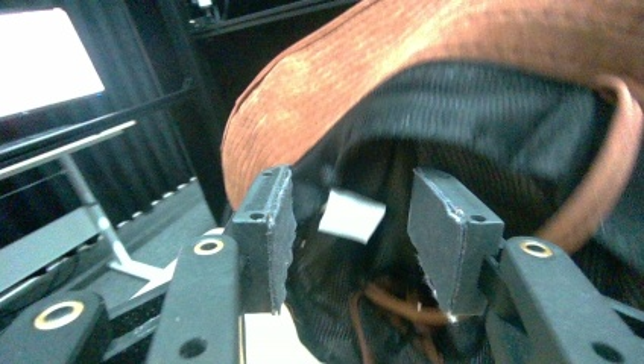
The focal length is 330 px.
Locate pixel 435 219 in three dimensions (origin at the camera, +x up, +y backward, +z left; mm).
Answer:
(-10, -88, -30)

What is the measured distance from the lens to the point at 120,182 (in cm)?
210.3

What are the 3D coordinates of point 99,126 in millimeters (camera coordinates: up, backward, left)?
(180, -1055, 718)

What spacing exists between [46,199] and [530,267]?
2.116m

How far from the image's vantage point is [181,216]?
2.113 meters

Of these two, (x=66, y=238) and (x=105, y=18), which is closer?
(x=66, y=238)

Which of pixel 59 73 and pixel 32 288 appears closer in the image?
pixel 59 73

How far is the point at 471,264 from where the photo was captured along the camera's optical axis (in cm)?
7.7

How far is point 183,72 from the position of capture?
52.45 inches

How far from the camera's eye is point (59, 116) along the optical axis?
1825 millimetres

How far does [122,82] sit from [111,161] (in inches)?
20.35

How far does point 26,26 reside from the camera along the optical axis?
3.916 feet

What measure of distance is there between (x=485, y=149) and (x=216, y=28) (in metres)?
1.357

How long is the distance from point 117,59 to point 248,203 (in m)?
2.484

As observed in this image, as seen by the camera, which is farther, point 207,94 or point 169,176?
point 169,176

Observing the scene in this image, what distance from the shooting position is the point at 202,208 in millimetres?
2161

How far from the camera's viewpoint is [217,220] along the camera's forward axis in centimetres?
159.9
